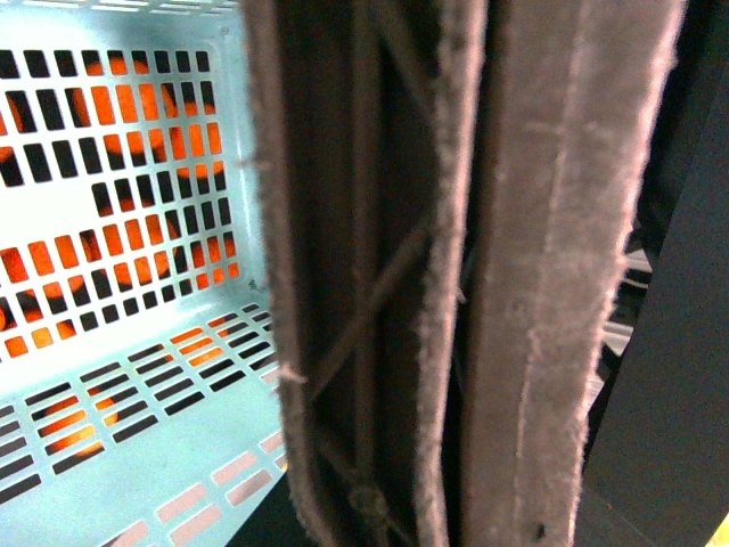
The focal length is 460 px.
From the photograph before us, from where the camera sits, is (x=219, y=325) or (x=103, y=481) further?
(x=219, y=325)

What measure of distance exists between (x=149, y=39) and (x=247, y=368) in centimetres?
20.6

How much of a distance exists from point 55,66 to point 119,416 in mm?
194

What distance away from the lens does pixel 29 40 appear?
227 millimetres

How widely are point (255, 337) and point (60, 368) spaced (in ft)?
0.40

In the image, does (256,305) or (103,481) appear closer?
(103,481)

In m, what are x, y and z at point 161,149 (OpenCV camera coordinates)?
(-0.129, -0.083, 0.288)

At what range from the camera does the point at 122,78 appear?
258mm

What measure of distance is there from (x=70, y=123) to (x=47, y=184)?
36mm

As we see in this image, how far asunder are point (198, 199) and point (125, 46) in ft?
0.33

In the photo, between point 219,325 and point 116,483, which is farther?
point 219,325

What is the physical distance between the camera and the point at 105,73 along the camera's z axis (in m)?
0.25

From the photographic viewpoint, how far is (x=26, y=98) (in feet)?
0.77

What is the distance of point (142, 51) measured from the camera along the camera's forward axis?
0.26 metres

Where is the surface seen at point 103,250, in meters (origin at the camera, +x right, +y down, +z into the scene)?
(-0.163, -0.019, 0.282)

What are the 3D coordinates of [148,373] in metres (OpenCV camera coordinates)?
(-0.139, 0.060, 0.292)

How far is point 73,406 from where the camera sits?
0.27m

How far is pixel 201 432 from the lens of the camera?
0.819ft

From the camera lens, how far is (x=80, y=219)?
269mm

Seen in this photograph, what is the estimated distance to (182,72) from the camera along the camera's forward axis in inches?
11.27

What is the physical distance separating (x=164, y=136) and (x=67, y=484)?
204 millimetres
